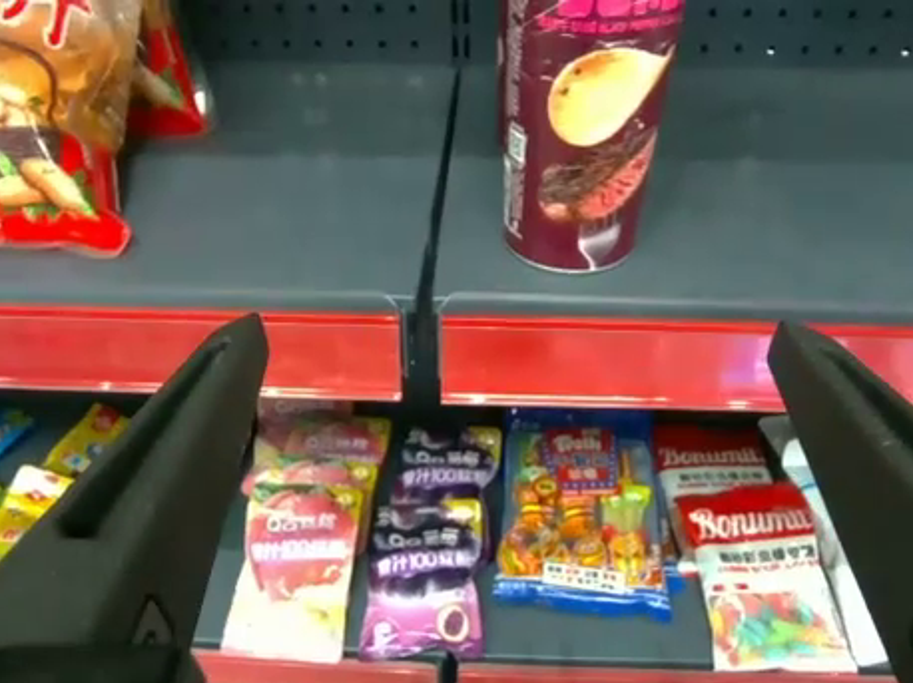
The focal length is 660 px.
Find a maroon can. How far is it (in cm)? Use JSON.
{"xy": [587, 46], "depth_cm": 23.4}
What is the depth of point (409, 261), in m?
0.311
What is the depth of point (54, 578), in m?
0.071
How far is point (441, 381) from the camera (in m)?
0.292
